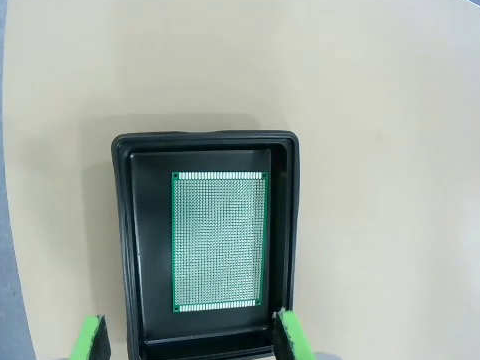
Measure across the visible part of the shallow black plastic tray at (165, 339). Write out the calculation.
Real size ≈ 13.3 cm
Edges: (122, 254), (294, 240)
Size in pixels = √((294 − 122)² + (254 − 240)²) = 173 px
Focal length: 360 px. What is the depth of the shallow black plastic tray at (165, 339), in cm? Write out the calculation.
Distance = focal length × real size / size in pixels = 360 × 13.3 / 173 = 27.7 cm
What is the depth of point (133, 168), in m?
0.272
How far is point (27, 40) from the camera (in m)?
0.241
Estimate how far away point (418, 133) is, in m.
0.314
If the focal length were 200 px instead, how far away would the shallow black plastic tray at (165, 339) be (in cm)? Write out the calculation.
Distance = focal length × real size / size in pixels = 200 × 13.3 / 173 = 15.4 cm
